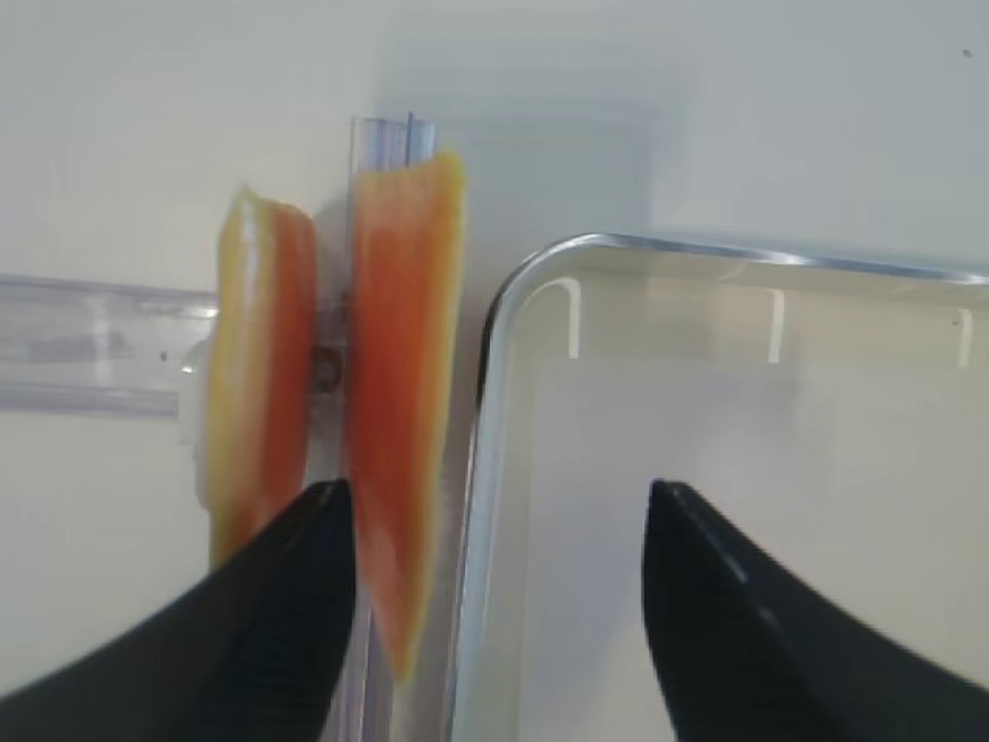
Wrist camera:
<question>How far is the cheese at (405, 388) from where the picture was taken? Use inches. Return JSON.</question>
<answer>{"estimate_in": 4.9}</answer>
<question>lateral/vertical alignment correction for the cheese at (405, 388)
Use inches. Return JSON. Positive means left and down.</question>
<answer>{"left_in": 0.6, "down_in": -0.7}</answer>
